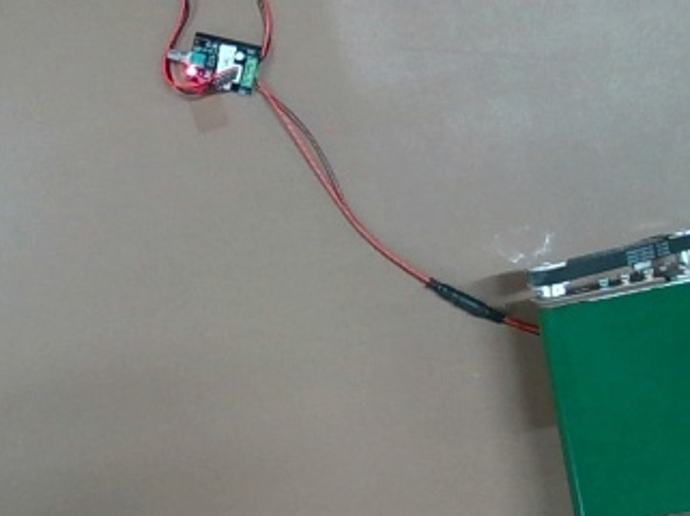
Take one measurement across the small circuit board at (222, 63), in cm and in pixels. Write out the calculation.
Physical span ≈ 4.9 cm
Edges: (190, 56), (257, 72)
Span in the image = √((257 - 190)² + (72 - 56)²) = 69 px
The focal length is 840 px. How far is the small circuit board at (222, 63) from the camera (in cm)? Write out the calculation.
Distance = focal length × physical span / span in the image = 840 × 4.9 / 69 = 59.7 cm
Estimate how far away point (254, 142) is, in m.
0.603
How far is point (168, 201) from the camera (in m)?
0.612
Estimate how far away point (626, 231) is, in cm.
59.1
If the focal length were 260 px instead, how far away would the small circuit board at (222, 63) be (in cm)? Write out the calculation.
Distance = focal length × physical span / span in the image = 260 × 4.9 / 69 = 18.5 cm
